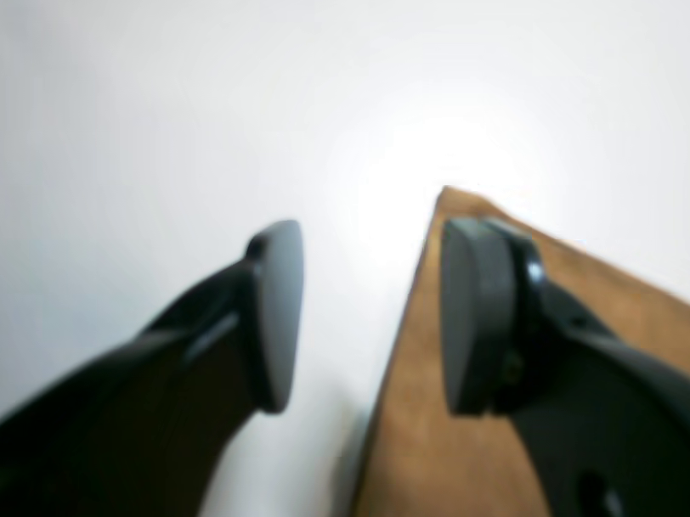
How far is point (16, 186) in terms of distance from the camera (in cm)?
20.4

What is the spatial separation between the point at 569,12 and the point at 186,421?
265mm

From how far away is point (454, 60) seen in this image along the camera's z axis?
0.225m

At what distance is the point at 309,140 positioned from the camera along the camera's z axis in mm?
210

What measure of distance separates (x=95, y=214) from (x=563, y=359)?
0.622 feet

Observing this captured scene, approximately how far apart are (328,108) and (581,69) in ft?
0.416

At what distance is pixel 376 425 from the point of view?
0.169 meters

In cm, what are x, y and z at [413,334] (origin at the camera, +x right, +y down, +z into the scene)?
(2.7, 3.0, 18.1)

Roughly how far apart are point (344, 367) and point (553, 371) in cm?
10.7

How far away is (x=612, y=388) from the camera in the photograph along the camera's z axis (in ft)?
0.211

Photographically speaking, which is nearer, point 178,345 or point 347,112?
point 178,345

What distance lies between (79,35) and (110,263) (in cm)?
11.9

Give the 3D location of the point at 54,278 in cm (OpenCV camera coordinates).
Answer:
(-11.4, 0.8, 19.0)

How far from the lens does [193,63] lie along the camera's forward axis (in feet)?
0.738

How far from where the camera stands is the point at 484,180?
203mm

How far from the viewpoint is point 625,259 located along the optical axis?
0.191m

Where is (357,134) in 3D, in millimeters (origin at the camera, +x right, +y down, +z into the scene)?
(6, -56, 211)

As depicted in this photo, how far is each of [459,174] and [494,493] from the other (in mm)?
131

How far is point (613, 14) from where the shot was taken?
23.6cm

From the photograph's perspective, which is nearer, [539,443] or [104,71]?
[539,443]

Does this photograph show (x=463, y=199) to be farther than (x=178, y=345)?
Yes
